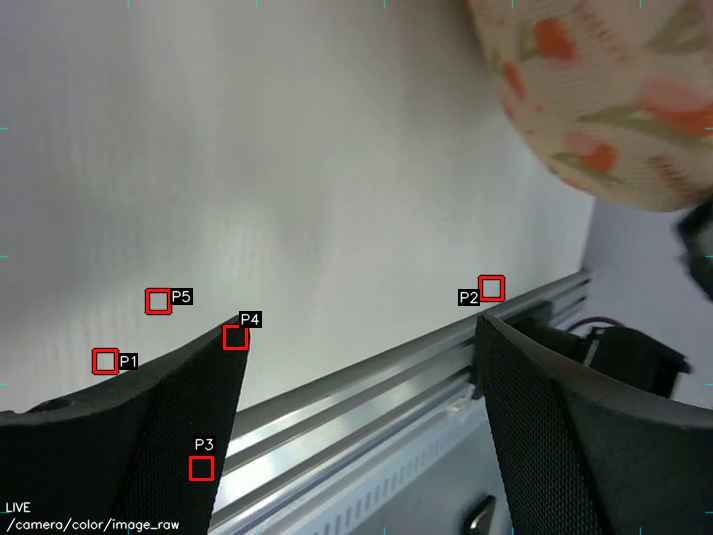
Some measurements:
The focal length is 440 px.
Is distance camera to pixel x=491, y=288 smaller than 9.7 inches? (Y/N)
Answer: N
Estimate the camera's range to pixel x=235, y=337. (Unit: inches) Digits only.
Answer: 5.3
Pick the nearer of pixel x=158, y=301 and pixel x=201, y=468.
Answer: pixel x=201, y=468
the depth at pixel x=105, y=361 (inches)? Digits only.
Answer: 6.4
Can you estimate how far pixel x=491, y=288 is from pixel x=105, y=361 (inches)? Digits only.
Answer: 13.5
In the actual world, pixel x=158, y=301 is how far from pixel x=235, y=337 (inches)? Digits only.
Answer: 2.3
